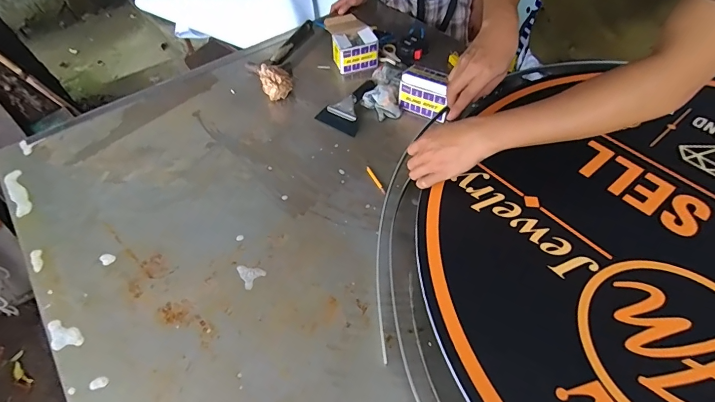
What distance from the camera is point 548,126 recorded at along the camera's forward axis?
1.796 ft

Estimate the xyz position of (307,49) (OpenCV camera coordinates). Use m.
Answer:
(-0.154, -0.466, 1.183)

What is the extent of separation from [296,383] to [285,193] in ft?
1.29

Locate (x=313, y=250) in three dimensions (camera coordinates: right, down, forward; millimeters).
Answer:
(-87, 97, 754)

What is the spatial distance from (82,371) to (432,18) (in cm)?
136.9

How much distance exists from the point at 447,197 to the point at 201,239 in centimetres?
49.5

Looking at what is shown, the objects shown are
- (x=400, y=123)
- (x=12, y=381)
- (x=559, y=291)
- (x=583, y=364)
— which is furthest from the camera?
(x=12, y=381)

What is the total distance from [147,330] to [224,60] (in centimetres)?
82.1

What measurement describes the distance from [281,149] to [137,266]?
15.66 inches

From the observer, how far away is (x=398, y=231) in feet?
2.54

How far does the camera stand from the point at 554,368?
0.48 meters

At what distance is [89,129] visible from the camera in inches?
38.79

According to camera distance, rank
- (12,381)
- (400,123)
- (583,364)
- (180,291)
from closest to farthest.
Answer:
(583,364), (180,291), (400,123), (12,381)

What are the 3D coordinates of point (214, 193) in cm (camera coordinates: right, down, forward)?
(-31.9, -1.7, 85.7)

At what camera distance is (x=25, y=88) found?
147.4 cm

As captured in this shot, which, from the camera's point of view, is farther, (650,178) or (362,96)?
(362,96)

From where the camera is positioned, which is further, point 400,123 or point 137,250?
point 400,123

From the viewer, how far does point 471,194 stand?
0.63 m

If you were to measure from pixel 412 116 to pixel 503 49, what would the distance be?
393mm

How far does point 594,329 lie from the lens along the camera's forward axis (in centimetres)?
48.6

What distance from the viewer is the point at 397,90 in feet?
3.25

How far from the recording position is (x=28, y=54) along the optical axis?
157.1 centimetres

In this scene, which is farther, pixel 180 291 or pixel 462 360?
pixel 180 291
